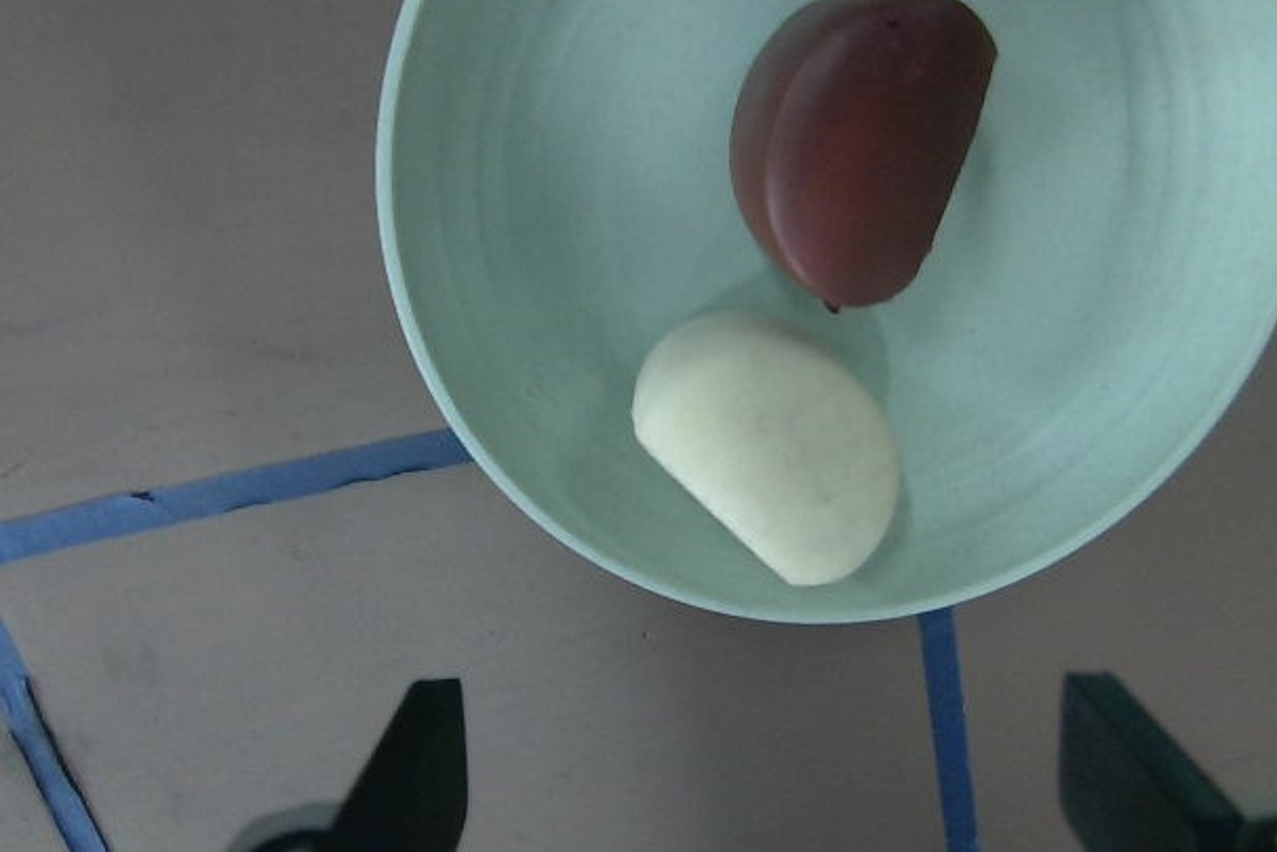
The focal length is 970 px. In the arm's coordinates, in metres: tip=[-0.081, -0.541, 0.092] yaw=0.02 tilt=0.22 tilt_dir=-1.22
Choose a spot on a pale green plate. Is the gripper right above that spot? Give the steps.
Pale green plate: pixel (551, 157)
Going straight down, the gripper lands at: (719, 543)
Offset right in the image ≈ -0.034 m
Offset up in the image ≈ 0.080 m
Image right, in the arm's axes = (cos(yaw), sin(yaw)) = (cos(0.02), sin(0.02)) = (1.000, 0.020)
Image up, in the arm's axes = (-sin(yaw), cos(yaw)) = (-0.020, 1.000)
Move = offset right · image right + offset up · image up = -0.034 · (1.000, 0.020) + 0.080 · (-0.020, 1.000) = (-0.036, 0.079) m
Target = tip + move = (-0.081, -0.541) + (-0.036, 0.079) = (-0.117, -0.462) m
Length of the move = √((-0.036)² + 0.079²) = 0.087 m
Lined up (within 0.02 m)? 0.087 ≥ 0.02, so no
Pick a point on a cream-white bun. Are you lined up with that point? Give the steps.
Cream-white bun: pixel (770, 443)
Going straight down, the gripper lands at: (719, 543)
Offset right in the image ≈ 0.009 m
Offset up in the image ≈ 0.025 m
Image right, in the arm's axes = (cos(yaw), sin(yaw)) = (cos(0.02), sin(0.02)) = (1.000, 0.020)
Image up, in the arm's axes = (-sin(yaw), cos(yaw)) = (-0.020, 1.000)
Move = offset right · image right + offset up · image up = 0.009 · (1.000, 0.020) + 0.025 · (-0.020, 1.000) = (0.008, 0.025) m
Target = tip + move = (-0.081, -0.541) + (0.008, 0.025) = (-0.073, -0.516) m
Length of the move = √(0.008² + 0.025²) = 0.026 m
Lined up (within 0.02 m)? 0.026 ≥ 0.02, so no
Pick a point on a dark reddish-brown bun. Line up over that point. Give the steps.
Dark reddish-brown bun: pixel (854, 142)
Going straight down, the gripper lands at: (719, 543)
Offset right in the image ≈ 0.025 m
Offset up in the image ≈ 0.086 m
Image right, in the arm's axes = (cos(yaw), sin(yaw)) = (cos(0.02), sin(0.02)) = (1.000, 0.020)
Image up, in the arm's axes = (-sin(yaw), cos(yaw)) = (-0.020, 1.000)
Move = offset right · image right + offset up · image up = 0.025 · (1.000, 0.020) + 0.086 · (-0.020, 1.000) = (0.023, 0.086) m
Target = tip + move = (-0.081, -0.541) + (0.023, 0.086) = (-0.058, -0.455) m
Length of the move = √(0.023² + 0.086²) = 0.089 m
Lined up before moving (within 0.02 m)? 0.089 ≥ 0.02, so no
